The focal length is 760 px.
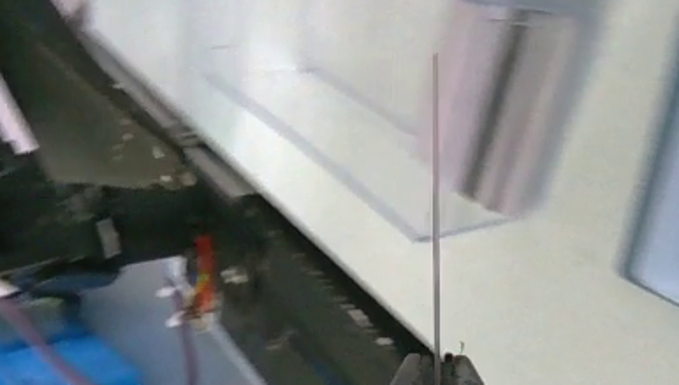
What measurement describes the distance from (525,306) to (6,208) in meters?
0.34

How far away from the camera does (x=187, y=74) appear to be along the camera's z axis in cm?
60.0

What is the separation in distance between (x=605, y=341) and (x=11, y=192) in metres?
0.39

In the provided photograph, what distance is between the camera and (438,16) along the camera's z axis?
1.201ft

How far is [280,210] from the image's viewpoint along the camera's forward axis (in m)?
0.53

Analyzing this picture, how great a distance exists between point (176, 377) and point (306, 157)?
315mm

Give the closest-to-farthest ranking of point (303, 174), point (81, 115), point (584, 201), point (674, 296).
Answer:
point (81, 115)
point (674, 296)
point (584, 201)
point (303, 174)

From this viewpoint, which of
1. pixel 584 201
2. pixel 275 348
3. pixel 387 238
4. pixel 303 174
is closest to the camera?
pixel 584 201

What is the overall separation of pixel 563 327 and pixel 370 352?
0.15 meters

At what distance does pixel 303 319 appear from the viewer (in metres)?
0.50

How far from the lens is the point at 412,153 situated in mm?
394

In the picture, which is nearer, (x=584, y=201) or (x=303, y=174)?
(x=584, y=201)

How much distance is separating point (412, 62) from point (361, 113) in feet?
0.17

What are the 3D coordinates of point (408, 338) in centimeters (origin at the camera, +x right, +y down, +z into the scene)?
(3.9, 8.1, 41.5)

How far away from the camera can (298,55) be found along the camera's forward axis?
1.546 feet

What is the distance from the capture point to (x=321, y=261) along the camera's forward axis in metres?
0.48

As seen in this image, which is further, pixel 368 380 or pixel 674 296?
pixel 368 380

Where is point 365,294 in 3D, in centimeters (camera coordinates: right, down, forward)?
(1.6, 6.1, 44.7)

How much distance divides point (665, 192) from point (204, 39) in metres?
0.39

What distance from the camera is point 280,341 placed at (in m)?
0.52

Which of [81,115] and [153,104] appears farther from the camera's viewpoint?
[153,104]

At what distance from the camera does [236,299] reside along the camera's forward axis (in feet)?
1.88

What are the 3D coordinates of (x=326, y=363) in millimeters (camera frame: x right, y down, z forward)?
(-8, 110, 484)
